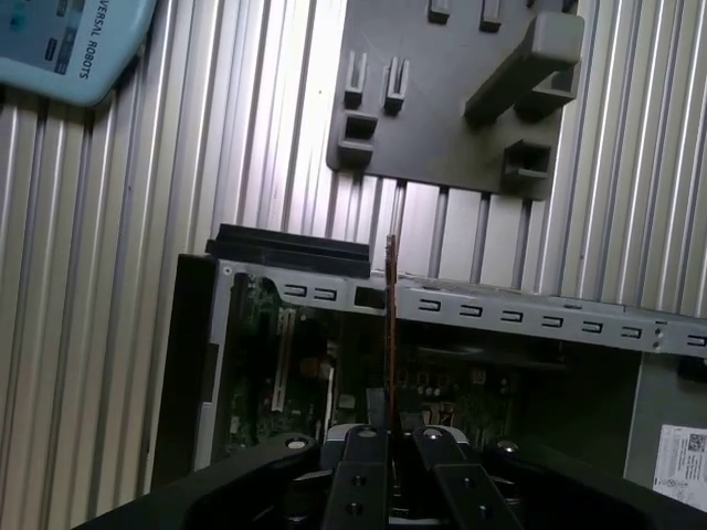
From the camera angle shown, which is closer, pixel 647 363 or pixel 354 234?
pixel 647 363

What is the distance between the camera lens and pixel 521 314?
0.228m

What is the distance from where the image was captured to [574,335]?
9.03 inches

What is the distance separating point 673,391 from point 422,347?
149 mm

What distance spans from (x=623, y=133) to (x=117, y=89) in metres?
0.455

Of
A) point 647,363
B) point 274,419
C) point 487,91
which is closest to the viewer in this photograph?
point 647,363

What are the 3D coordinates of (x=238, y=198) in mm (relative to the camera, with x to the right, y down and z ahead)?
(-102, -63, 383)

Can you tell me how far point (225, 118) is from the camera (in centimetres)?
38.0

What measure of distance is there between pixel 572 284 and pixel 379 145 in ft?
0.716

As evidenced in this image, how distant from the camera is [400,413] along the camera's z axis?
141 mm

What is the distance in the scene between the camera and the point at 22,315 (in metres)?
0.382

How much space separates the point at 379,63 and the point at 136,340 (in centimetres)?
32.5

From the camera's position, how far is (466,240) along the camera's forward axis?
0.396m

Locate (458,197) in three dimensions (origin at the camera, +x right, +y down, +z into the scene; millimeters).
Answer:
(95, -66, 394)

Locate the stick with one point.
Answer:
[392, 320]

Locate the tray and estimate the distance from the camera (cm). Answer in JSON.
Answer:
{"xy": [464, 99], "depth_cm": 38.5}

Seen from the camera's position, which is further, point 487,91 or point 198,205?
point 198,205

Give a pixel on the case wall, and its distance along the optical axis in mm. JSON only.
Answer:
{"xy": [497, 310], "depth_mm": 227}

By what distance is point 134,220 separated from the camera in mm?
380

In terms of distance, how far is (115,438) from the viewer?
0.390 m
